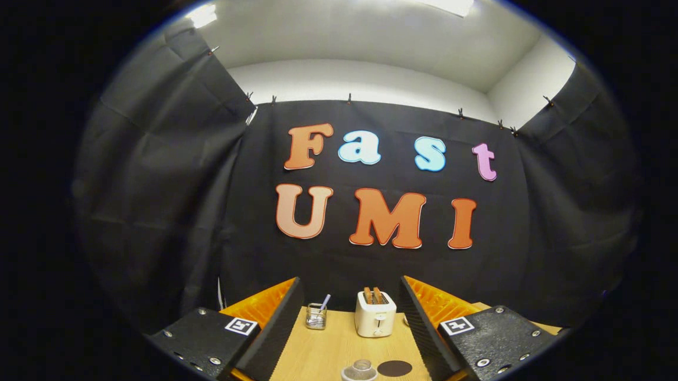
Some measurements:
How far away does the toaster at (x=375, y=314) sit from the point where this was shot? Use mm.
Its depth is about 478 mm.
What distance separates the spot at (x=479, y=126) from the camera? Use mm.
It's 1087 mm away.
The small holder at (x=316, y=317) vs the spot at (x=188, y=187): is the first one farther from the camera?
no
